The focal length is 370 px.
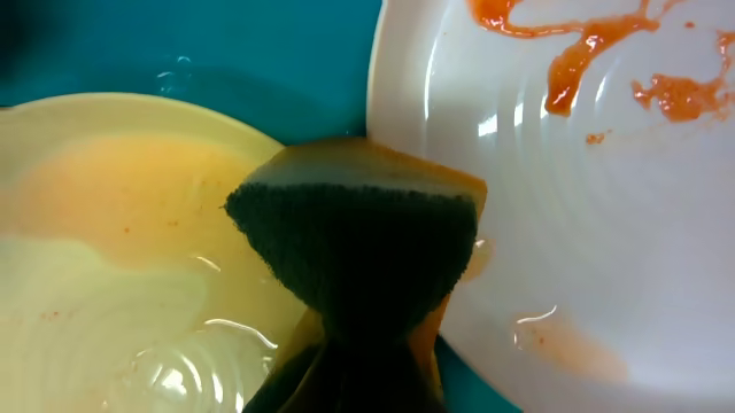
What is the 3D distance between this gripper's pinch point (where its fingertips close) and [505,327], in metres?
0.050

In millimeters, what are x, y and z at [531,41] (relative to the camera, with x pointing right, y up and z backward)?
(50, 49, -111)

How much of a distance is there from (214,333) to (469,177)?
9.8 centimetres

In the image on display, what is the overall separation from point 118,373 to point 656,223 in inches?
7.07

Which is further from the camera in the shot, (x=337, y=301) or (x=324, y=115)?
(x=324, y=115)

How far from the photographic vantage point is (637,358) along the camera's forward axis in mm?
113

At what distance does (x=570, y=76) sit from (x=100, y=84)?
0.493 ft

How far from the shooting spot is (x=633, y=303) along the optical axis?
11.3 centimetres

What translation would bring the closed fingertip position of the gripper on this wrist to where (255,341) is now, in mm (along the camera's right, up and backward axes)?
(-36, -10, -29)

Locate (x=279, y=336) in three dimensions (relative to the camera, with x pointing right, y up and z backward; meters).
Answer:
(-0.028, -0.044, -0.123)

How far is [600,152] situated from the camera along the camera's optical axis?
112mm

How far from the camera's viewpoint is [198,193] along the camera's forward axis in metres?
0.122

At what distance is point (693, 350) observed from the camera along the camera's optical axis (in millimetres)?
112

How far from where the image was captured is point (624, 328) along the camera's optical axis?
0.373ft

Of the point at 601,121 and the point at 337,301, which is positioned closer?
the point at 337,301

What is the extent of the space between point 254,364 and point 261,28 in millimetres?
110

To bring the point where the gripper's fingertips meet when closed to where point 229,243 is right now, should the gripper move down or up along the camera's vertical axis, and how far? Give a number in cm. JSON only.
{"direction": "up", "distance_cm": 2.2}

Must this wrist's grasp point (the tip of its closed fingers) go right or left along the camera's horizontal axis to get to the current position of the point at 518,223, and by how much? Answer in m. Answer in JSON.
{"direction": "right", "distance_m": 0.048}

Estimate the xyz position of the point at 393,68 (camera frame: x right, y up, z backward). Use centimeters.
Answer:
(0.9, 4.1, -11.0)

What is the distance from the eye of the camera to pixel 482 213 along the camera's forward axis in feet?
0.379

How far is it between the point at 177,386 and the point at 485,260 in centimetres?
10.9

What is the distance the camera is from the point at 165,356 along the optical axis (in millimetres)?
124

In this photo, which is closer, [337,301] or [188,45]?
[337,301]

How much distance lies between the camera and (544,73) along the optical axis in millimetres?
112

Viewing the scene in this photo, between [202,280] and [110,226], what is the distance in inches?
1.40
